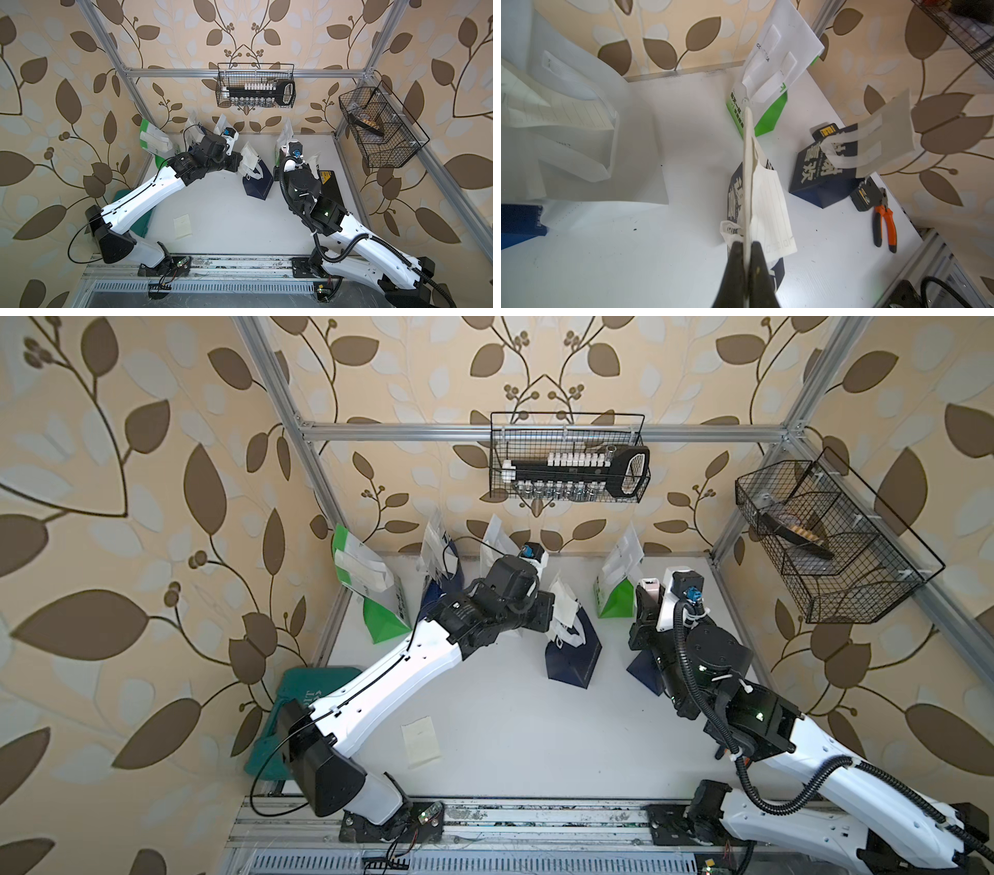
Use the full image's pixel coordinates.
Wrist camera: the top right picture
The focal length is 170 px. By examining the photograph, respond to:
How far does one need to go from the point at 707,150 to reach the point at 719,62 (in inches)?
12.03

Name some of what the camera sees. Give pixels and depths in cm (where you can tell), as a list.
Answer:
- green-and-white bag (772, 117): 41.7 cm
- black box (828, 131)
- lined receipt (770, 208)

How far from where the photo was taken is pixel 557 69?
0.216m

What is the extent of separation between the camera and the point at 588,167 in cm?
19.8

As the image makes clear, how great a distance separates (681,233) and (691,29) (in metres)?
0.459

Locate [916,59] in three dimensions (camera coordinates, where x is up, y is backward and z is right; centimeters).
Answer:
(23.4, -45.5, 45.0)

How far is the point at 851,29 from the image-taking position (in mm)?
563

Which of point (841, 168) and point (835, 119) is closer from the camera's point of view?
point (841, 168)

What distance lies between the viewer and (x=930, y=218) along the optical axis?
0.530 meters

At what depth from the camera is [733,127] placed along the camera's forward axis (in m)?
0.468

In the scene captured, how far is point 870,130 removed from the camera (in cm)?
30.4

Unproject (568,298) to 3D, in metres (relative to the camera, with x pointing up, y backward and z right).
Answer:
(-0.210, -0.266, -0.277)

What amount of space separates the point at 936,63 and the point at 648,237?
75.4 centimetres

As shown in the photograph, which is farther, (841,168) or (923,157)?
(923,157)

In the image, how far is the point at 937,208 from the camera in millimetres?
508

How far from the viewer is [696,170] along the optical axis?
39.7 cm

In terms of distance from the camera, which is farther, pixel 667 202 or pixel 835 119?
pixel 835 119

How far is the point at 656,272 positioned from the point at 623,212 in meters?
0.117
